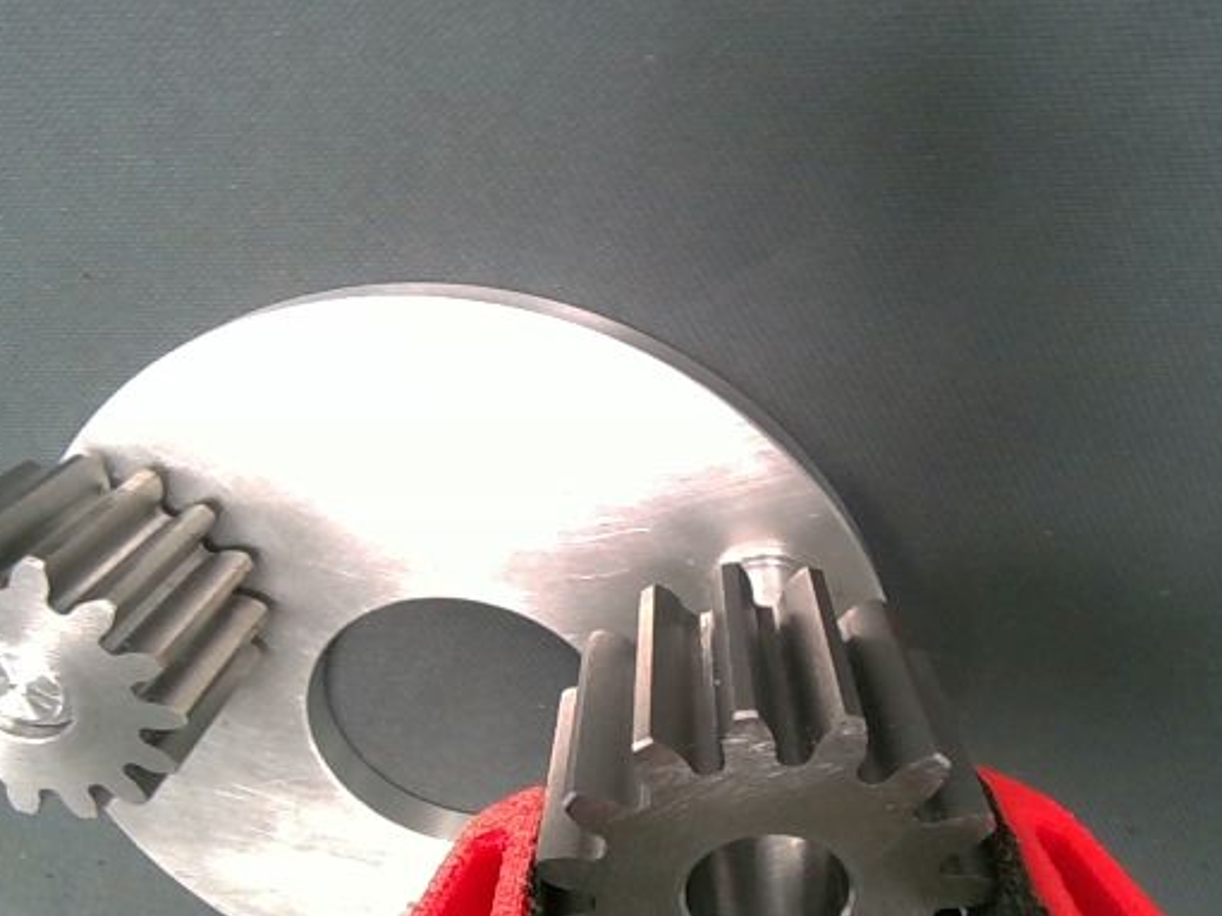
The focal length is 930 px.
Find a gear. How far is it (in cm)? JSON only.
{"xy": [80, 630], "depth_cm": 10.7}
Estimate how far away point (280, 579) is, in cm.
13.5
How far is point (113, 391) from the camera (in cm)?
13.1
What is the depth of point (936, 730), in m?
0.081
